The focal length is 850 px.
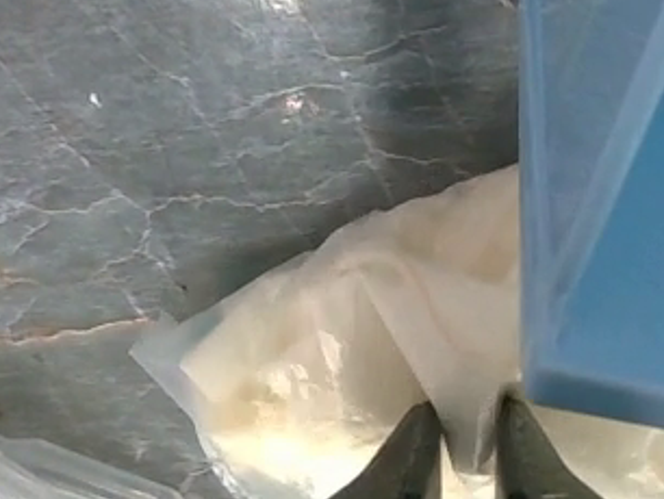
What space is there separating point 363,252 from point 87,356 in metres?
0.071

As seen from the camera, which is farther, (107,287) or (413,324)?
(107,287)

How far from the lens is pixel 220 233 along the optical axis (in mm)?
154

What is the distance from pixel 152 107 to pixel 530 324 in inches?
3.60

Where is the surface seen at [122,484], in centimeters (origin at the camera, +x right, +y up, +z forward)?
(-4.6, -5.3, 19.7)

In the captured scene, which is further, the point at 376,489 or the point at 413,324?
the point at 413,324

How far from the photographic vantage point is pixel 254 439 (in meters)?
0.146

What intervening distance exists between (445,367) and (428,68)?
0.149ft

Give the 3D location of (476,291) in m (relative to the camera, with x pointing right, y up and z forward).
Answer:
(0.022, -0.006, 0.126)

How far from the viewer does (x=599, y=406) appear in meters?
0.062

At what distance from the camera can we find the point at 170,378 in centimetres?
16.1

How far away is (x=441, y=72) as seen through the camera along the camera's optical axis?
13.0cm

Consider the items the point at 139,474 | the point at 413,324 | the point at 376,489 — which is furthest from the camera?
the point at 139,474

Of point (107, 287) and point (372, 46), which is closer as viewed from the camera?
point (372, 46)

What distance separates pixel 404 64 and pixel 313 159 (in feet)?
0.074

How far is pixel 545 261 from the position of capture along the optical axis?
0.065m

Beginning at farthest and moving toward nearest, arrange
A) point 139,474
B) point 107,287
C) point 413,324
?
point 139,474 → point 107,287 → point 413,324

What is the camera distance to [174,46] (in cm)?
13.3

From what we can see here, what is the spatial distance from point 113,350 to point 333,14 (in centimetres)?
8.3

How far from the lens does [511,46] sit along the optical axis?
12.6cm

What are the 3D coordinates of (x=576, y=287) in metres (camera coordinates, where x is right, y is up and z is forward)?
(0.019, -0.003, 0.063)

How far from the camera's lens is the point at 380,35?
12.8cm
